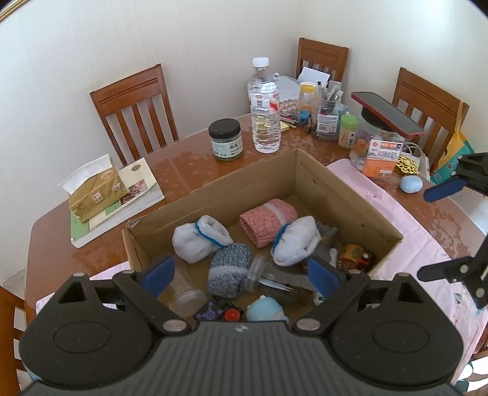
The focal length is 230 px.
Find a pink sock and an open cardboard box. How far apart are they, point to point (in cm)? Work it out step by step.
Pink sock: pixel (269, 219), depth: about 34.8 cm
Open cardboard box: pixel (260, 179), depth: about 35.4 cm
Gap in the image plane: about 6.3 cm
Depth gap = 35.4 - 34.8 = 0.6 cm
Total distance = sqrt(gap in the image plane^2 + depth gap^2) = sqrt(6.3^2 + 0.6^2) = 6.3 cm
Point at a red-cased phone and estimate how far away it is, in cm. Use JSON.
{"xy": [387, 113], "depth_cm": 32.9}
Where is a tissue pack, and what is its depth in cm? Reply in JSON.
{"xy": [94, 192], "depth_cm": 39.0}
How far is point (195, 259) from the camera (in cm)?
32.1
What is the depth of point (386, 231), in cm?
23.8
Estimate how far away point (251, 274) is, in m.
0.278
